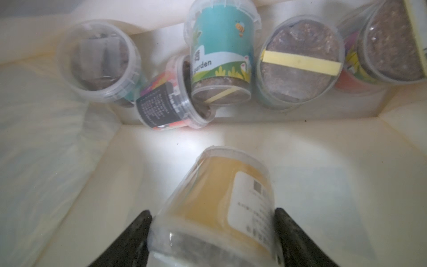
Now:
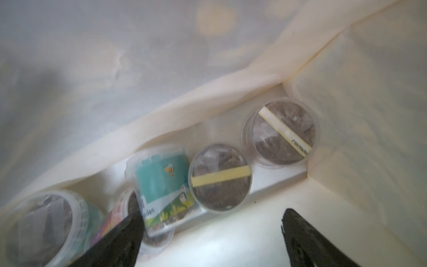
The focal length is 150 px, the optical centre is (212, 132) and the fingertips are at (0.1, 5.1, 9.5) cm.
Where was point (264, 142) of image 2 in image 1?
[380, 40]
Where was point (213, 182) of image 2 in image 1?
[287, 66]
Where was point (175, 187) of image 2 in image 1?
[240, 51]
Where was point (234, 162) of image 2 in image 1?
[324, 52]
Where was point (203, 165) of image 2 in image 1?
[284, 40]
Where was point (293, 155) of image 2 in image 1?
[410, 71]
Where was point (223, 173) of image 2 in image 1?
[305, 60]
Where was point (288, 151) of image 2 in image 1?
[407, 62]
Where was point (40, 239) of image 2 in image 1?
[99, 67]
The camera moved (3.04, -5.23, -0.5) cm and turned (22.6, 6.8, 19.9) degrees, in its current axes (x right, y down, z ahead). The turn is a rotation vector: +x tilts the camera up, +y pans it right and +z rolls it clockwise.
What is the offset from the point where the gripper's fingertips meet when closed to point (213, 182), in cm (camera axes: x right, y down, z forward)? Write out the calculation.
Same point in image 1: (287, 66)
Lens distortion: small, but non-square pixels can throw off triangulation
Depth by eye ≈ 13.1 cm
Right of the camera ≈ 0.1 cm
Down from the camera ≈ 4.1 cm
Offset = (right, down, depth) - fingertips = (0.1, 4.1, 13.1) - (0.1, 5.1, 9.5) = (0.0, -1.0, 3.6) cm
If I closed now, would that point be between the fingertips? no
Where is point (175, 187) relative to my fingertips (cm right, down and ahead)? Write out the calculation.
Same point in image 1: (240, 51)
Lens distortion: small, but non-square pixels can throw off triangulation
Depth by eye ≈ 13.4 cm
Right of the camera ≈ -3.3 cm
Down from the camera ≈ 4.6 cm
Offset = (right, down, depth) - fingertips = (-3.3, 4.6, 13.4) - (0.1, 5.1, 9.5) = (-3.4, -0.5, 3.9) cm
If I closed now, would that point be between the fingertips? no
